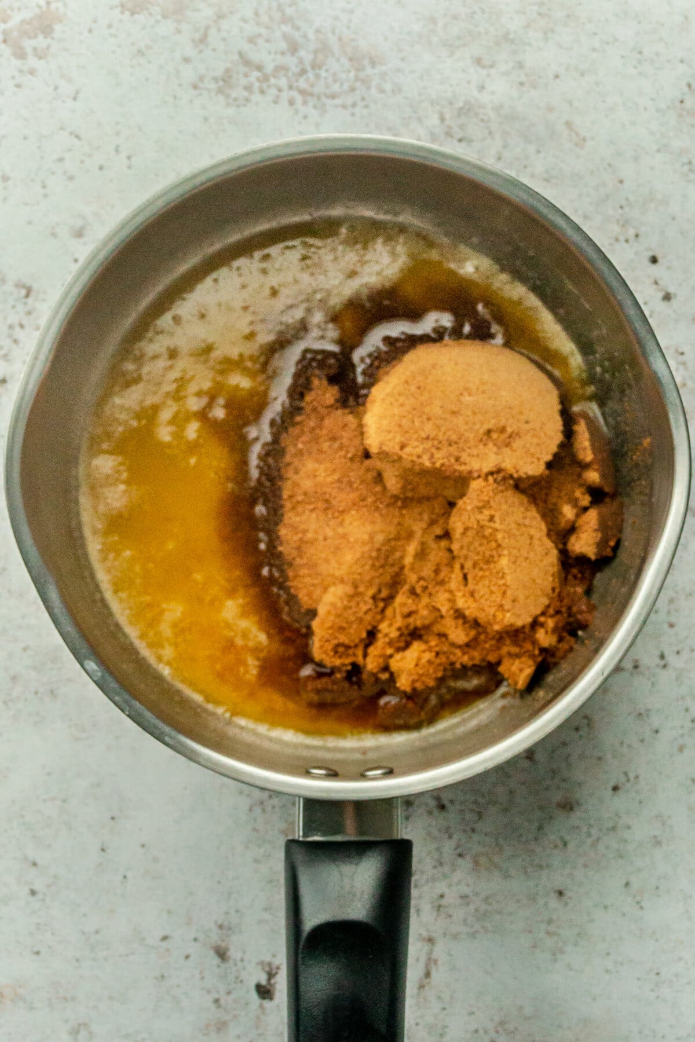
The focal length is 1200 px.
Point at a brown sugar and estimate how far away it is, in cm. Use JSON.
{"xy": [441, 529], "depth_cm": 28.7}
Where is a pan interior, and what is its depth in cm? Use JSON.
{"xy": [249, 223], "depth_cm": 30.8}
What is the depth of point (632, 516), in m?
0.290
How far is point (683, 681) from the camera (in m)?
0.321
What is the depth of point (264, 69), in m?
0.321
